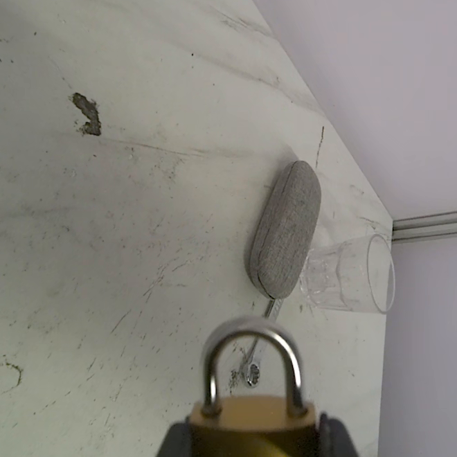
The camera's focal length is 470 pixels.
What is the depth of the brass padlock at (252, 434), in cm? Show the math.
Real span ≈ 2.3 cm
Opposite edges: (192, 434), (316, 434)
Span in the image = 316 - 192 = 124 px
Distance = focal length · real span / span in the image = 470 · 2.3 / 124 = 8.7 cm
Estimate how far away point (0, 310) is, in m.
0.271
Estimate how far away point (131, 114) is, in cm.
37.6
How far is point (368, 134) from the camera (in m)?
0.721
